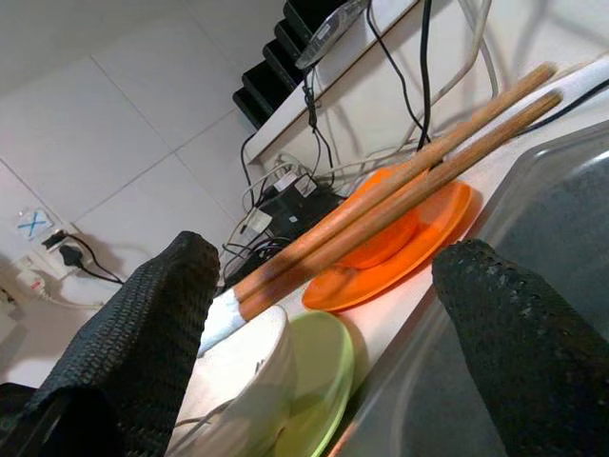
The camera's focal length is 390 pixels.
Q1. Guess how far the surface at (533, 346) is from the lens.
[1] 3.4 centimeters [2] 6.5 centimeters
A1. 2

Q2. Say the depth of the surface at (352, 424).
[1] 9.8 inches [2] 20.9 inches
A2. 1

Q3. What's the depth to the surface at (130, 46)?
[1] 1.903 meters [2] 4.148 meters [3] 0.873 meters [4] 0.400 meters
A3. 3

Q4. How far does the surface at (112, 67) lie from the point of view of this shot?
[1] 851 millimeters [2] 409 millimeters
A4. 1

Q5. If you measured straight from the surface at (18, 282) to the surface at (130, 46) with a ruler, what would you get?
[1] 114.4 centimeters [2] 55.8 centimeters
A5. 2

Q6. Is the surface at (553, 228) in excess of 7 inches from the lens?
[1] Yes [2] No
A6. 1

